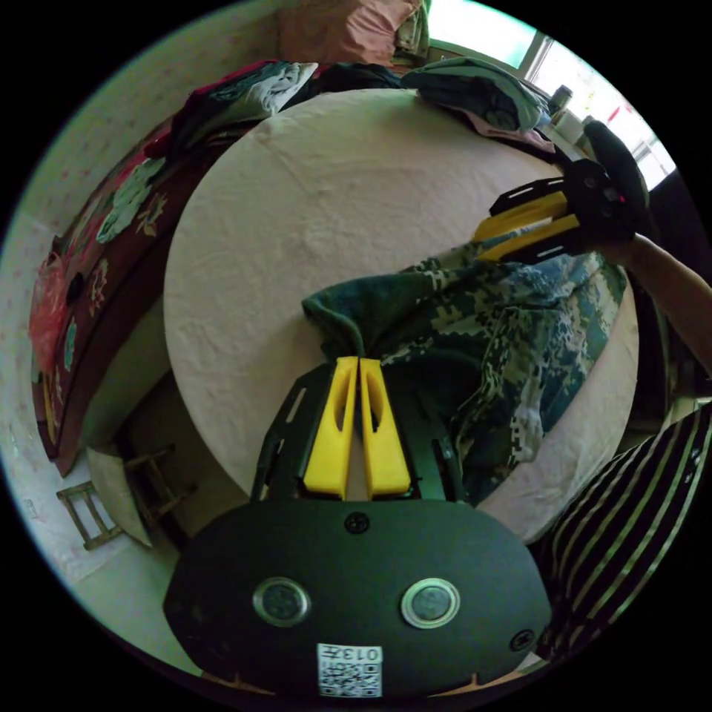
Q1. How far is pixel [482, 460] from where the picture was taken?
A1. 191 millimeters

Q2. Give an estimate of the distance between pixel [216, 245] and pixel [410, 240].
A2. 257 millimeters

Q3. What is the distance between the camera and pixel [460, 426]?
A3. 179 millimeters

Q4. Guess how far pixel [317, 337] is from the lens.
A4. 210 millimeters

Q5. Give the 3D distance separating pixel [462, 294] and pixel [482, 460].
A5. 183 millimeters

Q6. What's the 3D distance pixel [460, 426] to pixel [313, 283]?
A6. 210 millimeters

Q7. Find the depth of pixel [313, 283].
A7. 215 millimeters

